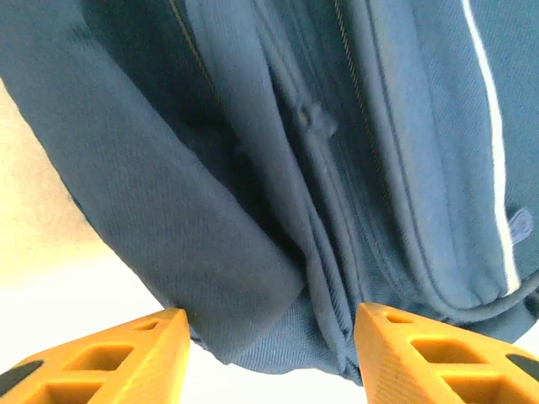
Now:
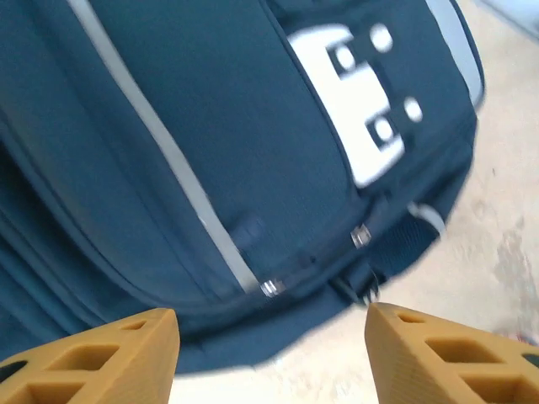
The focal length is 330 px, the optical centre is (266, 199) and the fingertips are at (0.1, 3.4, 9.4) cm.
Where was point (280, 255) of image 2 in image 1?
[530, 266]
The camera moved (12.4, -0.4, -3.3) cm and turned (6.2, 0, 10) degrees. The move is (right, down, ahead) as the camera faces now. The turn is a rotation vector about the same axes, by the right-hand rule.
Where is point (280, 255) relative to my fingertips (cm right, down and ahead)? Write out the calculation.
Same point in image 1: (530, 266)
Lens distortion: small
With the camera's turn undone = (530, 266) rotated by (-6.2, 0, -10) degrees = (546, 255)
Shift in x = 546 - 280 = 266 px
Pixels from centre = 546 - 266 = 280 px
Depth = (focal length × move right - pixels from centre × move ahead) / shift = (330 × 12.4 - 280 × (-3.3)) / 266 = (4092 - (-924)) / 266 = 5016 / 266 = 18.9 cm
Right of the camera = (x - centre x) × depth / focal length = (280 - 266) × 18.9 / 330 = 0.8 cm
Down from the camera = (y - centre y) × depth / focal length = (255 - 199) × 18.9 / 330 = 3.2 cm
From the fingertips = (right, down, depth) - fingertips = (0.8, 3.2, 18.9) - (0.1, 3.4, 9.4) = (0.7, -0.2, 9.5) cm
If I closed now, would that point be between the fingertips? no
